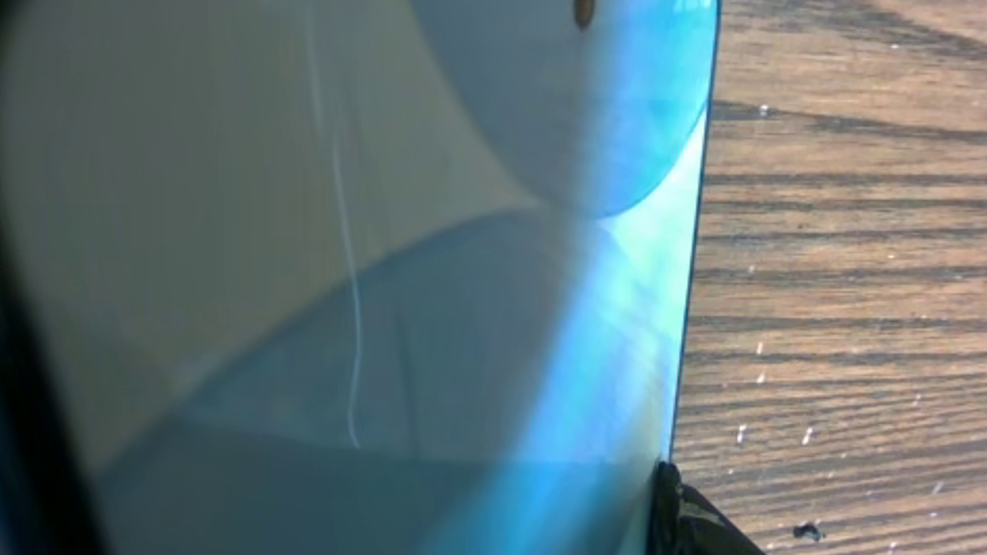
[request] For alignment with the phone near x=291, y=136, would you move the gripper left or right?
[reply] left
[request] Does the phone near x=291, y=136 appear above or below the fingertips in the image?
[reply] above
